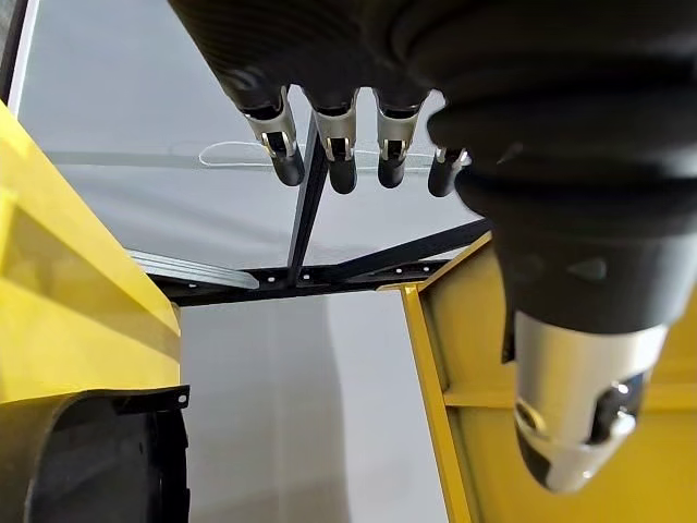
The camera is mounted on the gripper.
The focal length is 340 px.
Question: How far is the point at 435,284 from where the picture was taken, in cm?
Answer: 49.2 cm

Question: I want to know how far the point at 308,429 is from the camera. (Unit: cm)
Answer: 67.5 cm

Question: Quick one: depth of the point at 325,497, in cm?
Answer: 64.8 cm

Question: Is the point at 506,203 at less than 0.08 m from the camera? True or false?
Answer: true

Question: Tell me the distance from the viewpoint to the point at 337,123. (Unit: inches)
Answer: 5.7 in

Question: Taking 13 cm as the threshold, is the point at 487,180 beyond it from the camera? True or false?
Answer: false

